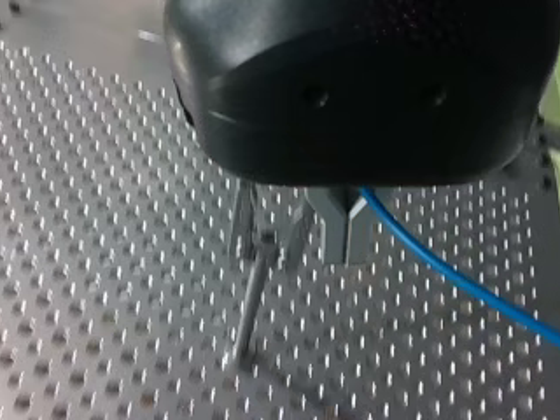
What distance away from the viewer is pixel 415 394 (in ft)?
1.046

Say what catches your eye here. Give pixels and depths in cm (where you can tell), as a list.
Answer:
- cable [490,300]
- post [251,296]: 26.1 cm

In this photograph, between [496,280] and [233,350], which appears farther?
[496,280]

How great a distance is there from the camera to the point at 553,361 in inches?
13.68

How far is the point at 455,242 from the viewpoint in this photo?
402mm

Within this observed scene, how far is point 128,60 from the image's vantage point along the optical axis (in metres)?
0.477

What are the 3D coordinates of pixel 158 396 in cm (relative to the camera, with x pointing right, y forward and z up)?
(-6.7, 29.6, -10.3)

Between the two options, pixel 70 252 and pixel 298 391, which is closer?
pixel 298 391

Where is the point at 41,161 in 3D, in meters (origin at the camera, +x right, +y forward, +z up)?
(-0.169, 0.389, 0.034)

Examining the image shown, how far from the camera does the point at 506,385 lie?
331 mm

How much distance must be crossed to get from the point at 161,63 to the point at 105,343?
0.267m

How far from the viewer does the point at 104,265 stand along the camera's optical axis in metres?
0.345

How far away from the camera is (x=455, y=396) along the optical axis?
1.055 ft

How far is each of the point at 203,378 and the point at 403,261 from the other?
164 mm

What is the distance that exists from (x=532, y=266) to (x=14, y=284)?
0.359m

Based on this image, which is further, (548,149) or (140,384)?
(548,149)

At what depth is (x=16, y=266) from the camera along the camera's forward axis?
13.13 inches

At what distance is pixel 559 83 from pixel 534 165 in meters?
0.153
